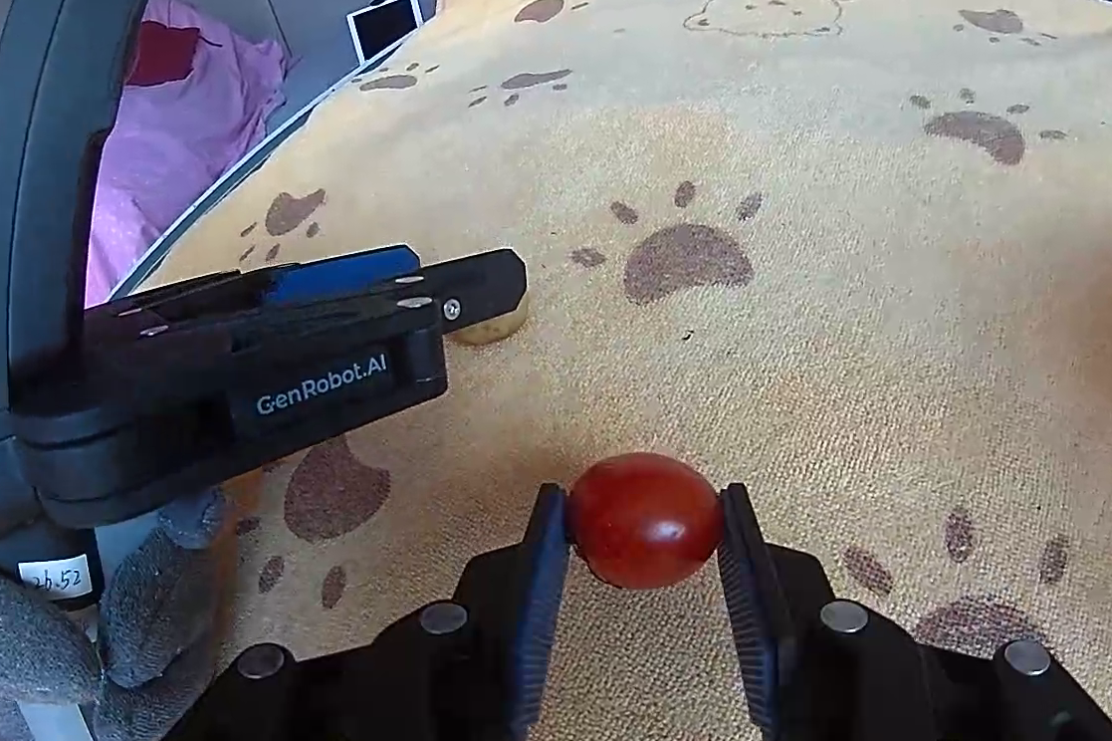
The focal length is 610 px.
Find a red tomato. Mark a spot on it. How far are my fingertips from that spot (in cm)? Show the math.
Where the fingertips would meet: pixel (642, 519), depth ≈ 12.9 cm
Red tomato: pixel (641, 513), depth ≈ 10.6 cm
Ahead = object depth - fingertip depth = 10.6 - 12.9 = -2.3 cm
Right of the fingertips ≈ 0.0 cm
Down from the fingertips ≈ -0.8 cm
Straight-line distance = sqrt(ahead^2 + right^2 + down^2) = sqrt((-2.3)^2 + 0.0^2 + (-0.8)^2) = 2.4 cm
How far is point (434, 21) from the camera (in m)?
0.456
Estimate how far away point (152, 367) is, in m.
0.072
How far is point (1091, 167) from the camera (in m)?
0.196
